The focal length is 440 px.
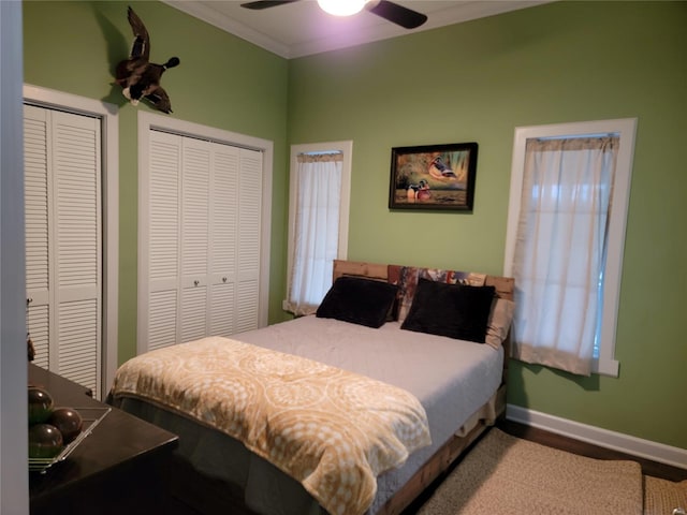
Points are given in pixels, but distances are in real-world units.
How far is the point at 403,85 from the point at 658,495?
3.17 metres

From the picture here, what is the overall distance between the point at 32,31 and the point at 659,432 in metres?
4.39

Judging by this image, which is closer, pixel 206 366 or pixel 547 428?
pixel 206 366

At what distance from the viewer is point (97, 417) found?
1190 millimetres

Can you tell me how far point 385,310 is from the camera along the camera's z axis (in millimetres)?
3266

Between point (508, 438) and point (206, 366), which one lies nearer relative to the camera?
point (206, 366)

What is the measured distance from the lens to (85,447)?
3.44 ft

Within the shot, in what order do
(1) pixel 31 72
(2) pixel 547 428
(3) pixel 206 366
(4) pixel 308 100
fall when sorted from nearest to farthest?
(3) pixel 206 366, (1) pixel 31 72, (2) pixel 547 428, (4) pixel 308 100

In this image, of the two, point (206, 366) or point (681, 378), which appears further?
point (681, 378)

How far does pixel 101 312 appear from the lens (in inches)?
118

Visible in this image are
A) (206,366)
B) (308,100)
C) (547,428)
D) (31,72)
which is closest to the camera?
(206,366)

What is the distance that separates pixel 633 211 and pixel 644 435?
4.58 ft

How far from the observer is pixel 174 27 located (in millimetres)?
3215

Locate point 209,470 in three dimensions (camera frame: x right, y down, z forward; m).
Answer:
(-0.57, 0.91, 1.87)

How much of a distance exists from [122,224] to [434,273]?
2269 mm

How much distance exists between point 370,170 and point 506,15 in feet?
4.87

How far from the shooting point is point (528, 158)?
304 cm

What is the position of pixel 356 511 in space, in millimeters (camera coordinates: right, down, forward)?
(45, 852, 1467)

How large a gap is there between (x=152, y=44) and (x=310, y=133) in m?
1.48

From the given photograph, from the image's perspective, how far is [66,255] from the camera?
9.04ft

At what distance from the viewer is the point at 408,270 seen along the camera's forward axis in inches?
136

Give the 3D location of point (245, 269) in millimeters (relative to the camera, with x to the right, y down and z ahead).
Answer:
(-901, 113, 4008)

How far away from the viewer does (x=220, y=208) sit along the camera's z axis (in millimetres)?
3719
